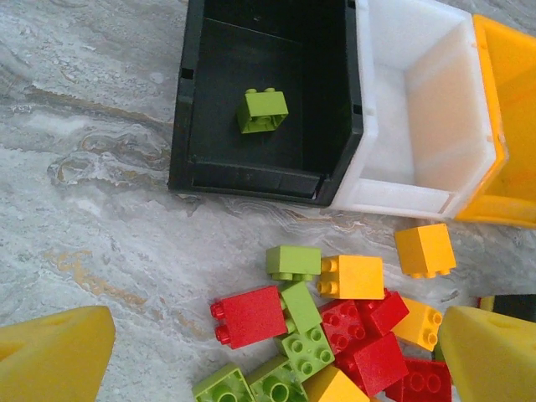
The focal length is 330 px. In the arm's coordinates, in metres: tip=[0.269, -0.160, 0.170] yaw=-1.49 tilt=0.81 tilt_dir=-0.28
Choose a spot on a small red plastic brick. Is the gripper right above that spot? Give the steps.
Small red plastic brick: pixel (252, 314)
Going straight down, the gripper lands at: (202, 310)
Offset right in the image ≈ 0.028 m
Offset up in the image ≈ -0.002 m
Image right, in the arm's axes = (cos(yaw), sin(yaw)) = (cos(-1.49), sin(-1.49)) = (0.081, -0.997)
Image up, in the arm's axes = (-sin(yaw), cos(yaw)) = (0.997, 0.081)
Move = offset right · image right + offset up · image up = 0.028 · (0.081, -0.997) + (-0.002) · (0.997, 0.081) = (0.000, -0.028) m
Goal = tip + move = (0.269, -0.160) + (0.000, -0.028) = (0.269, -0.188) m
Length of the move = √(0.000² + (-0.028)²) = 0.028 m
Lined up (within 0.02 m)? 0.028 ≥ 0.02, so no
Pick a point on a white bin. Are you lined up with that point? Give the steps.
White bin: pixel (425, 154)
Going straight down, the gripper lands at: (202, 310)
Offset right in the image ≈ 0.200 m
Offset up in the image ≈ 0.141 m
Image right, in the arm's axes = (cos(yaw), sin(yaw)) = (cos(-1.49), sin(-1.49)) = (0.081, -0.997)
Image up, in the arm's axes = (-sin(yaw), cos(yaw)) = (0.997, 0.081)
Move = offset right · image right + offset up · image up = 0.200 · (0.081, -0.997) + 0.141 · (0.997, 0.081) = (0.157, -0.188) m
Goal = tip + move = (0.269, -0.160) + (0.157, -0.188) = (0.426, -0.348) m
Length of the move = √(0.157² + (-0.188)²) = 0.245 m
Lined up (within 0.02 m)? 0.245 ≥ 0.02, so no
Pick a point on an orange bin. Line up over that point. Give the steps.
Orange bin: pixel (503, 200)
Going straight down, the gripper lands at: (202, 310)
Offset right in the image ≈ 0.256 m
Offset up in the image ≈ 0.093 m
Image right, in the arm's axes = (cos(yaw), sin(yaw)) = (cos(-1.49), sin(-1.49)) = (0.081, -0.997)
Image up, in the arm's axes = (-sin(yaw), cos(yaw)) = (0.997, 0.081)
Move = offset right · image right + offset up · image up = 0.256 · (0.081, -0.997) + 0.093 · (0.997, 0.081) = (0.113, -0.248) m
Goal = tip + move = (0.269, -0.160) + (0.113, -0.248) = (0.382, -0.408) m
Length of the move = √(0.113² + (-0.248)²) = 0.273 m
Lined up already (within 0.02 m)? 0.273 ≥ 0.02, so no
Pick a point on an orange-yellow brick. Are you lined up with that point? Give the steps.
Orange-yellow brick: pixel (348, 276)
Going straight down, the gripper lands at: (202, 310)
Offset right in the image ≈ 0.100 m
Offset up in the image ≈ 0.024 m
Image right, in the arm's axes = (cos(yaw), sin(yaw)) = (cos(-1.49), sin(-1.49)) = (0.081, -0.997)
Image up, in the arm's axes = (-sin(yaw), cos(yaw)) = (0.997, 0.081)
Move = offset right · image right + offset up · image up = 0.100 · (0.081, -0.997) + 0.024 · (0.997, 0.081) = (0.032, -0.098) m
Goal = tip + move = (0.269, -0.160) + (0.032, -0.098) = (0.301, -0.258) m
Length of the move = √(0.032² + (-0.098)²) = 0.103 m
Lined up (within 0.02 m)? 0.103 ≥ 0.02, so no
